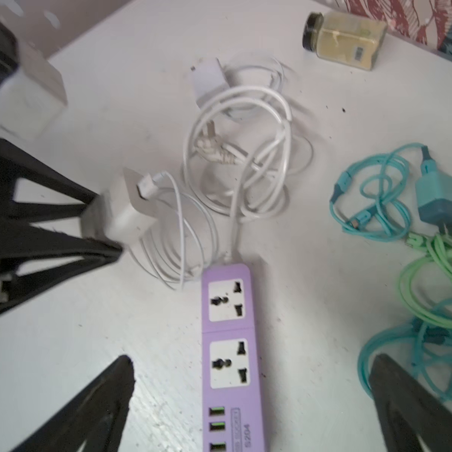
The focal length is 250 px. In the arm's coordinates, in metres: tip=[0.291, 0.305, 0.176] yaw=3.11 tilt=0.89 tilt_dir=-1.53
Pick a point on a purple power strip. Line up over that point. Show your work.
Purple power strip: at (229, 330)
Spot straight below the gripper: (265, 353)
Gap right in the picture: about -0.031 m
Gap up in the picture: about 0.018 m
Picture right, in the arm's axes = (cos(yaw), sin(yaw)) = (cos(3.11), sin(3.11)) = (-1.000, 0.032)
Picture up, in the arm's axes = (-sin(yaw), cos(yaw)) = (-0.032, -1.000)
Move = gap right * picture right + gap up * picture up = -0.031 * (-1.000, 0.032) + 0.018 * (-0.032, -1.000) = (0.030, -0.019) m
Target = tip + move = (0.291, 0.305) + (0.030, -0.019) = (0.321, 0.286) m
Distance to move = sqrt(0.030^2 + (-0.019)^2) = 0.036 m
Lined up before the move (within 0.02 m)? 0.036 >= 0.02, so no
